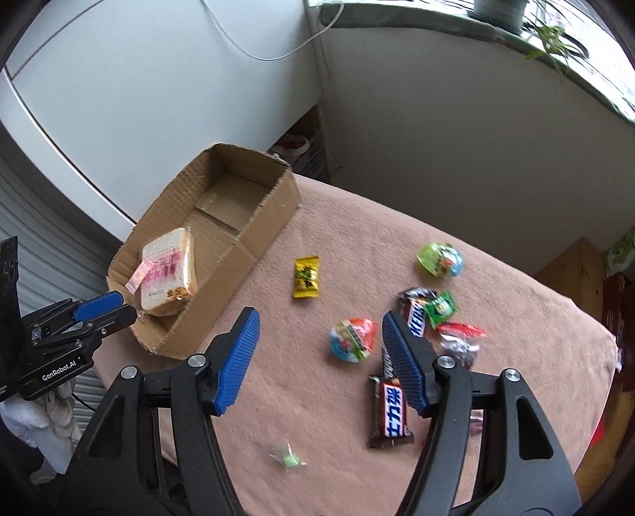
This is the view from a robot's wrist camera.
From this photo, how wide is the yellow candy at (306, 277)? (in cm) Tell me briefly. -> That'd be about 2.7 centimeters.
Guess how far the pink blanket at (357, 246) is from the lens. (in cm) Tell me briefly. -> That's 27.5 centimeters.
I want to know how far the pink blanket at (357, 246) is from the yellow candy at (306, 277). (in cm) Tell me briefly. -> Just about 6.7 centimeters.
